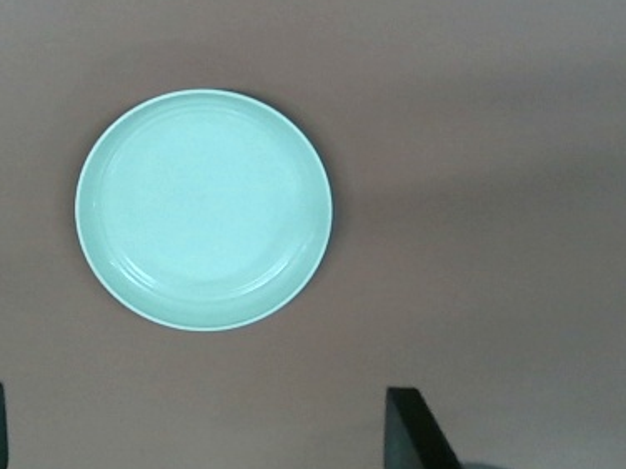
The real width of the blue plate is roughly 8in.
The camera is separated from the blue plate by 20in.
